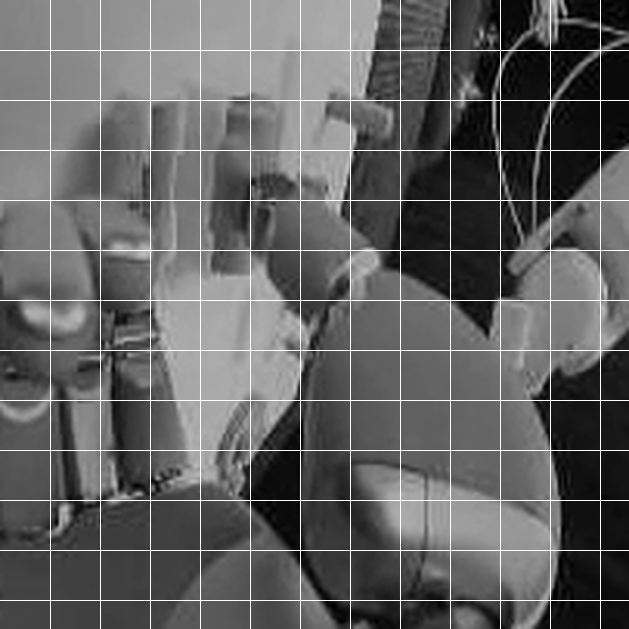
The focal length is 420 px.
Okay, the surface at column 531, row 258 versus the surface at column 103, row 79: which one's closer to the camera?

the surface at column 103, row 79

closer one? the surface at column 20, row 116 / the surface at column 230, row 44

the surface at column 20, row 116

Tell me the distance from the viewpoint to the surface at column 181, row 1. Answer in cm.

12.5 centimetres

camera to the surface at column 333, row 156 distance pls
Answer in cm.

31.8 centimetres

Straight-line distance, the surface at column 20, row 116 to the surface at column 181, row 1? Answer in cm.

6.9 centimetres

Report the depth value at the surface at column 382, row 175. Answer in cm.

51.8 centimetres

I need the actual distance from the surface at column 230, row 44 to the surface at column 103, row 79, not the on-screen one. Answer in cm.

6.7 centimetres

